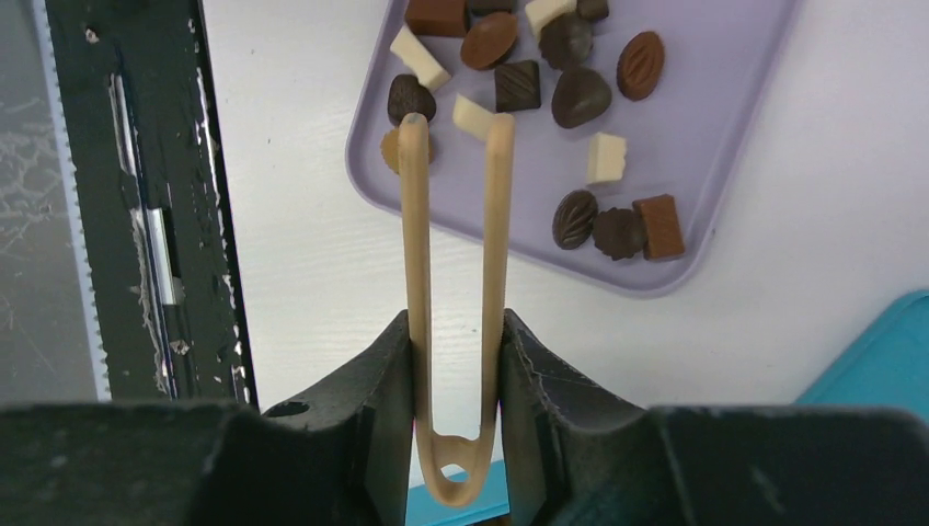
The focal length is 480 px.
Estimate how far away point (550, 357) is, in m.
0.101
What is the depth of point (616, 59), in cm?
27.4
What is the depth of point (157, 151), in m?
0.335
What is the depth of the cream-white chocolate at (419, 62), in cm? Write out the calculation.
Actual span ≈ 3.9 cm
Edges: (396, 36), (441, 86)
Span in the image = √((441 - 396)² + (86 - 36)²) = 67 px
Distance = focal length × actual span / span in the image = 480 × 3.9 / 67 = 27.9 cm
